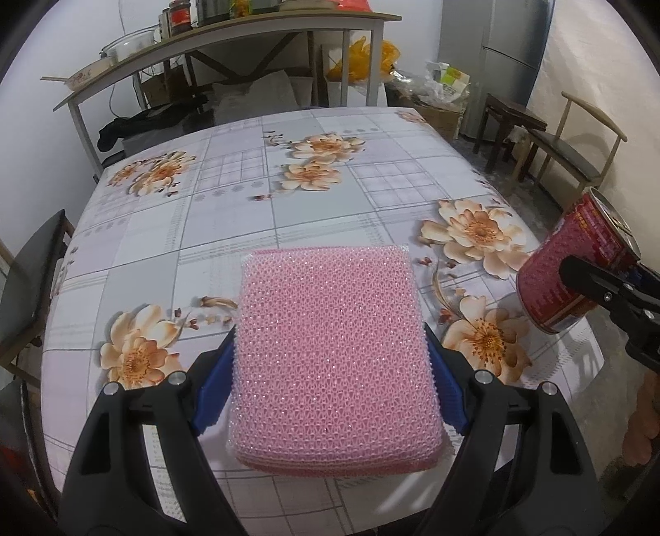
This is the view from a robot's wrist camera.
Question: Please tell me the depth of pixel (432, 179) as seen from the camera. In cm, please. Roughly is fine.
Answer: The depth is 29 cm.

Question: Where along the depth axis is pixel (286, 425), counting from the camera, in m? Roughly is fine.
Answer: Estimated at 0.07 m.

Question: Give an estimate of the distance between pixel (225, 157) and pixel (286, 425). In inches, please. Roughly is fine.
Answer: Around 15 in, point to point.

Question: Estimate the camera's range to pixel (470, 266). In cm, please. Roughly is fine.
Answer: Its depth is about 21 cm.

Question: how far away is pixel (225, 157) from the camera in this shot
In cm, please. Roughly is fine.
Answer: Approximately 33 cm.

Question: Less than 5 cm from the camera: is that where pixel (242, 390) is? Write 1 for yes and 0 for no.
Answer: 0

